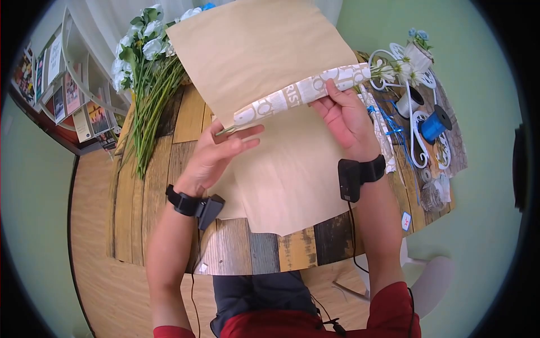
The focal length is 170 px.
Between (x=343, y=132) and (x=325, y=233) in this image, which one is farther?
(x=325, y=233)

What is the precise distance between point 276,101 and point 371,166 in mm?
175

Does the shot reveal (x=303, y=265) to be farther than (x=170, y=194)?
Yes

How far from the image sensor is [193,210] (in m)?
0.280

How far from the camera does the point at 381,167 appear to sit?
0.230m

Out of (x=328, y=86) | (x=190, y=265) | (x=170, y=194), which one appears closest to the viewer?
(x=328, y=86)

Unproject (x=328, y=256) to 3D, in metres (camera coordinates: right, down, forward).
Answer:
(0.141, 0.190, 0.317)

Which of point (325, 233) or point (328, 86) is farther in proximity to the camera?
point (325, 233)

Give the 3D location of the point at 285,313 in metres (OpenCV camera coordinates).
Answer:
(0.069, 0.431, 0.373)

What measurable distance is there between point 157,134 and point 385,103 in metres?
0.762

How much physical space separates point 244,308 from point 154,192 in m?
0.439

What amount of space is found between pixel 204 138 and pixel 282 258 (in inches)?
10.80

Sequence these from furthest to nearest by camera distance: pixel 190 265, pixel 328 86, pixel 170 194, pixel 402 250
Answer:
pixel 402 250, pixel 190 265, pixel 170 194, pixel 328 86

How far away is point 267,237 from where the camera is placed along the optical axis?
1.108 feet

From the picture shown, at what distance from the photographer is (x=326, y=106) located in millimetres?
278

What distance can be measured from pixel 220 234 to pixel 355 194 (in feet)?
0.893

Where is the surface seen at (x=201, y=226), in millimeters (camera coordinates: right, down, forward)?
(-112, 109, 294)

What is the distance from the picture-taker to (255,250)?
1.076 ft

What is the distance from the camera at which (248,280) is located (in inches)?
19.72

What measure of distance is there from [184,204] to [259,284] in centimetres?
37.7

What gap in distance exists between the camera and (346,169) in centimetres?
22.0

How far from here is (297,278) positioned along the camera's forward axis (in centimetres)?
43.7

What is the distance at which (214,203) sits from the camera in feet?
0.950
